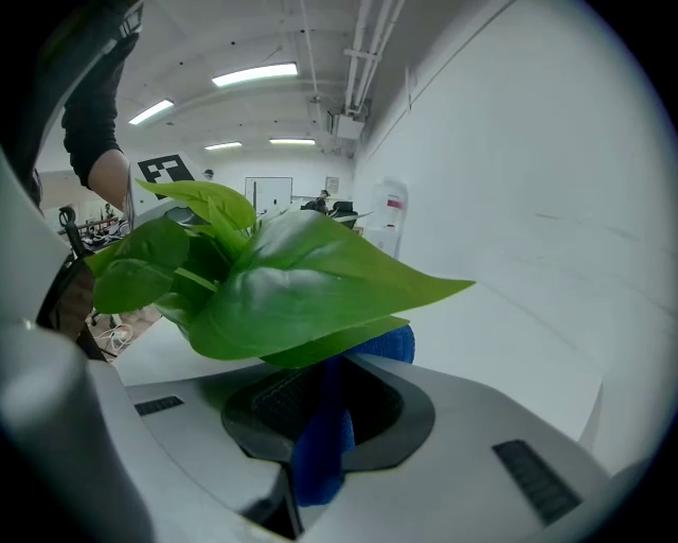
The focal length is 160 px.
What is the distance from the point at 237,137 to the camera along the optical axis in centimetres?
366.9

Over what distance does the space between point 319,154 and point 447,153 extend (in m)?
5.252

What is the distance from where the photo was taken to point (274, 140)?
349.8 centimetres

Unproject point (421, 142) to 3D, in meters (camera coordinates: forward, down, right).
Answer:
(1.007, -1.046, 0.676)

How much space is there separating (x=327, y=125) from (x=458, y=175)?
11.967 feet

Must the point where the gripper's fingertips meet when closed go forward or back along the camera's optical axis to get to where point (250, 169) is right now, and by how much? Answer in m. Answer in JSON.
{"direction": "forward", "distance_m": 4.452}

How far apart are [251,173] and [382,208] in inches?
214.20

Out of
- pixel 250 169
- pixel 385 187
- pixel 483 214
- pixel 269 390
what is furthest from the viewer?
pixel 250 169

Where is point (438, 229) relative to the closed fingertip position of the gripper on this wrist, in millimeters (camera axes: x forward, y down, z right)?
(786, -316, 634)

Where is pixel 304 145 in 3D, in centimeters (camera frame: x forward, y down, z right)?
(444.2, -414.6, -108.9)

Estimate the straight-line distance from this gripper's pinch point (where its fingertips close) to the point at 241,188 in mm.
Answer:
6445

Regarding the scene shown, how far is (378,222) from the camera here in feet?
4.772

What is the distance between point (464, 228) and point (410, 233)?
604mm

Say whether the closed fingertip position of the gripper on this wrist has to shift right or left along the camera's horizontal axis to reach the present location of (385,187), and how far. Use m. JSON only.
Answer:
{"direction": "right", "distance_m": 0.433}

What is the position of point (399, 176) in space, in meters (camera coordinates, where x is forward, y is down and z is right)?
(1.471, -0.993, 0.649)

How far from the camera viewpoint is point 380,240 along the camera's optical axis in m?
1.420

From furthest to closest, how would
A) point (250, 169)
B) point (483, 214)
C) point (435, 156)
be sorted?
point (250, 169)
point (435, 156)
point (483, 214)

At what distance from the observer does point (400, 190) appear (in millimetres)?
1305

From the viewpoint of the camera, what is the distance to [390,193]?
4.304 feet

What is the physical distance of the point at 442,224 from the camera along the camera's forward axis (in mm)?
851

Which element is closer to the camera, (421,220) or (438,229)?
(438,229)

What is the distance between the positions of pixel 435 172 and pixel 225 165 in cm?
650.8

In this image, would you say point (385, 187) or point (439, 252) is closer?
point (439, 252)

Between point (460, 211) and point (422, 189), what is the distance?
48.4cm

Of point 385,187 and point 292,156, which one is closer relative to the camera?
point 385,187

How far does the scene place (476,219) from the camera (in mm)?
588

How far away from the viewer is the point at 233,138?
367.8cm
